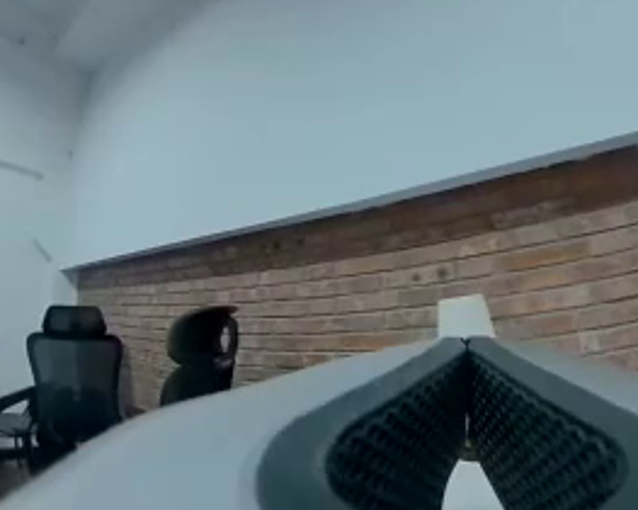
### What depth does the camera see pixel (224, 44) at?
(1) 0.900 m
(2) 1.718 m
(2) 1.718 m

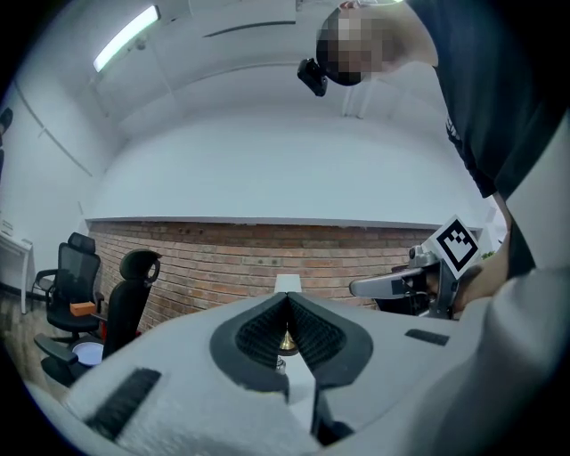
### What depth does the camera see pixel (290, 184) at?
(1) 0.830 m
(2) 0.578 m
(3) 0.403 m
(1) 0.830 m

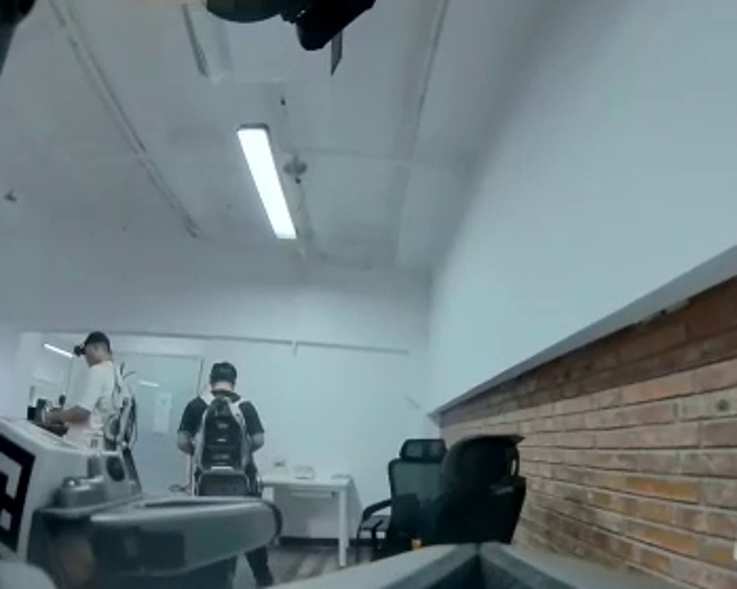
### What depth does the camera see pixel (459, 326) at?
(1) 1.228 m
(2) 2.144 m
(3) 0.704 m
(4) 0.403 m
(2) 2.144 m

